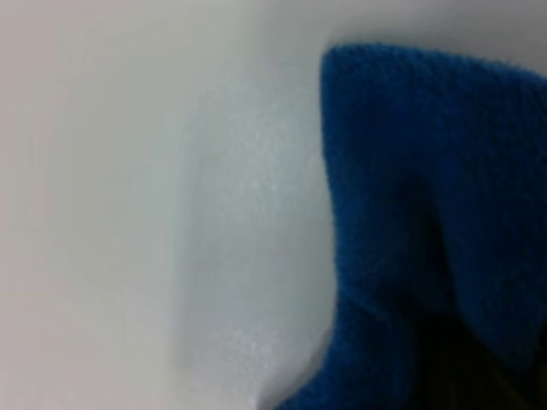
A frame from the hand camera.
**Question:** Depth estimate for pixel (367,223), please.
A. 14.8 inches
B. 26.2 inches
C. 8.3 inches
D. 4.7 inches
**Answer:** D

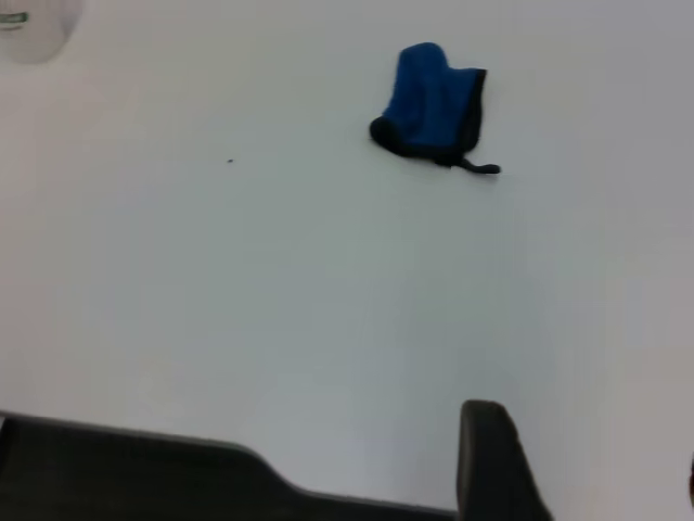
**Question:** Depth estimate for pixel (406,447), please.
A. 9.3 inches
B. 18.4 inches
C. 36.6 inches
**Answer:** B

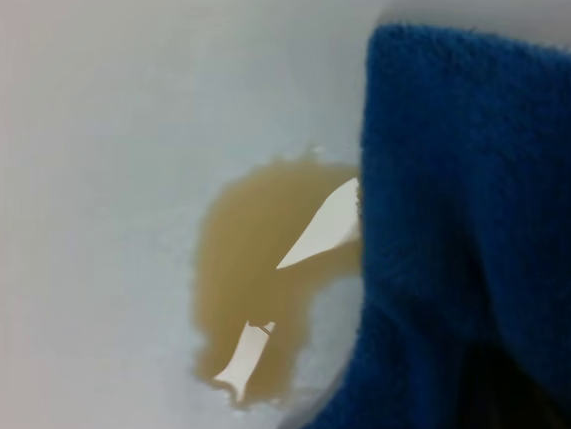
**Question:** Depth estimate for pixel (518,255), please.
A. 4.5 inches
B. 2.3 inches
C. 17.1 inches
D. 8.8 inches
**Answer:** A

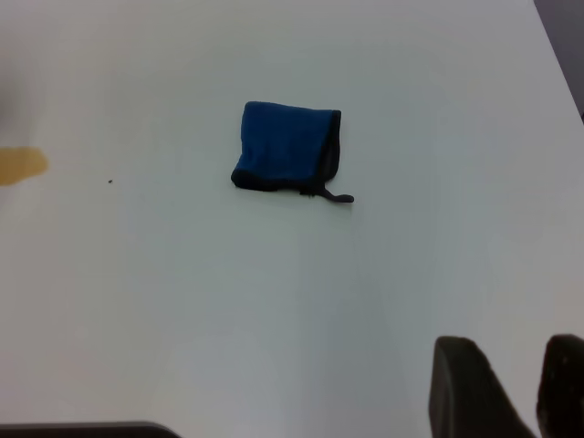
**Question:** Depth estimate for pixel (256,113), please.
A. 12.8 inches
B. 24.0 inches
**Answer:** B

